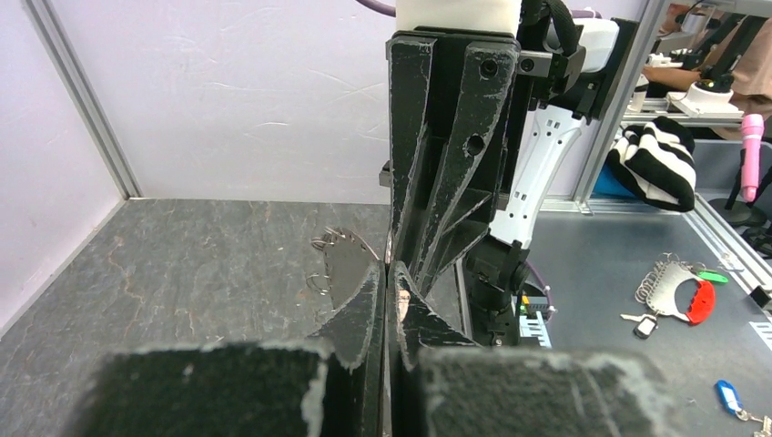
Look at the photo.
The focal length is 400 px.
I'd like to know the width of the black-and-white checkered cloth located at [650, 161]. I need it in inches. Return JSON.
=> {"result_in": 7.2}
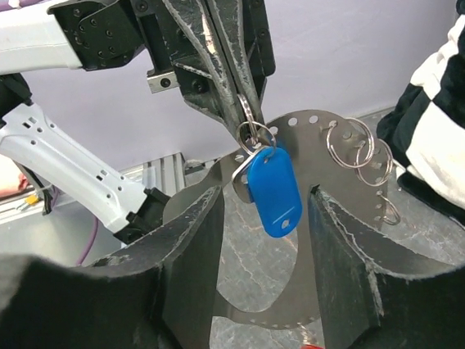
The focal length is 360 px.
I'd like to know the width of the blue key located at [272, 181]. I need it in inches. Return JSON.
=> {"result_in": 0.8}
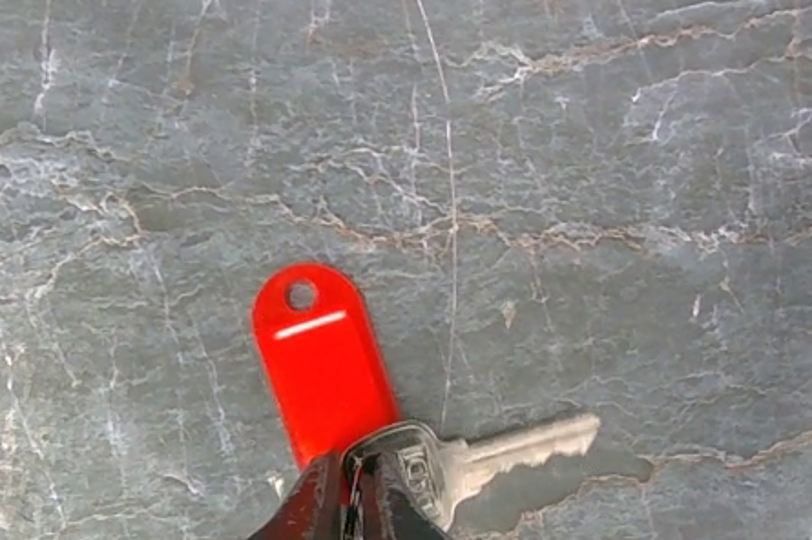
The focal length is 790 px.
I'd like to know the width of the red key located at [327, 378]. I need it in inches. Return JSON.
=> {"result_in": 0.9}
